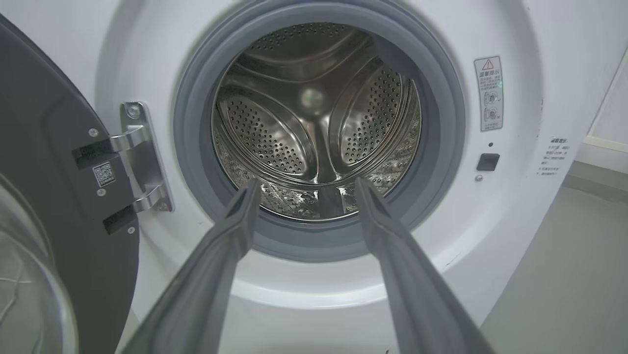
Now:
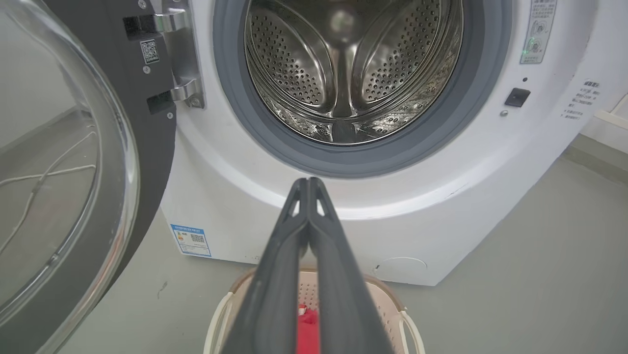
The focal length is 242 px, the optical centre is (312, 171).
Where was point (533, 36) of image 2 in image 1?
[487, 105]
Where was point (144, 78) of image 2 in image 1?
[99, 201]
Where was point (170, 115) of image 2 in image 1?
[131, 229]
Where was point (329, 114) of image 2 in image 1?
[314, 180]
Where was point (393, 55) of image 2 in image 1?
[365, 119]
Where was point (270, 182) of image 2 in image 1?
[250, 275]
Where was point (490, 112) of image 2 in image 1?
[464, 179]
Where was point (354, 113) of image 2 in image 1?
[338, 176]
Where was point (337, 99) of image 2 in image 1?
[319, 166]
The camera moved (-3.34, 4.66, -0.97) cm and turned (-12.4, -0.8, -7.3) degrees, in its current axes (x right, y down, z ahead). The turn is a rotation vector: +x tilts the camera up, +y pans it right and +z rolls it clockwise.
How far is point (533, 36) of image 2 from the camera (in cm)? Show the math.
In image 1: (487, 105)
Lens distortion: too large to triangulate
Estimated depth ≈ 25.0 cm
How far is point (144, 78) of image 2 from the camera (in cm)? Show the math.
In image 1: (99, 201)
Lens distortion: too large to triangulate
Estimated depth ≈ 23.9 cm
